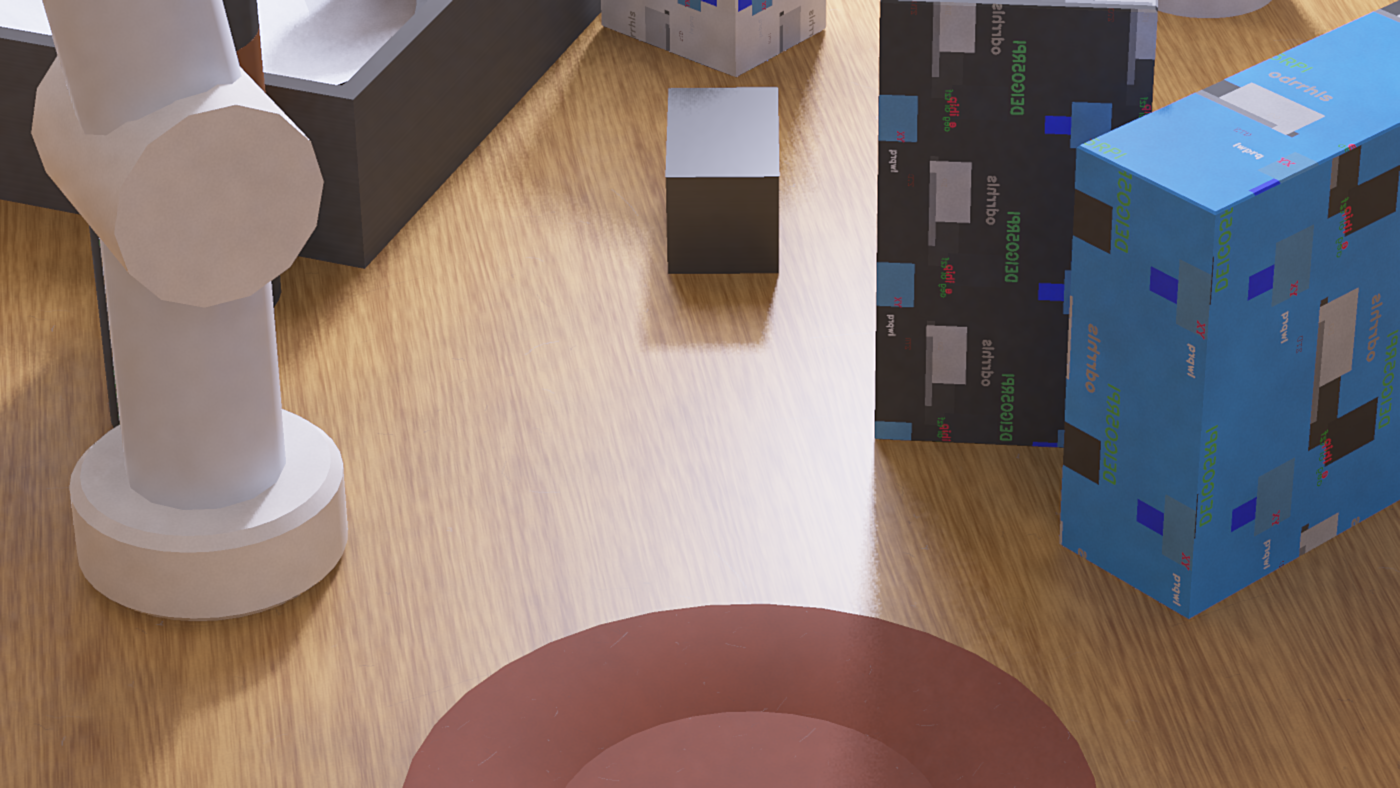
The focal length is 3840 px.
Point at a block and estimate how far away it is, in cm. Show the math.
Position in the image: (722, 181)
Endpoints: (666, 181), (778, 180)
Size in pixels = sqrt((778 - 666)^2 + (181 - 180)^2) = 112 px
Physical size ≈ 4.3 cm
Distance = focal length * physical size / size in pixels = 3840 * 4.3 / 112 = 147.4 cm
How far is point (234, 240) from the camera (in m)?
1.242
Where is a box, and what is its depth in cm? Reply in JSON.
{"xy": [989, 203], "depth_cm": 134.2}
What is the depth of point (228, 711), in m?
1.264
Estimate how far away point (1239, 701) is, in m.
1.262
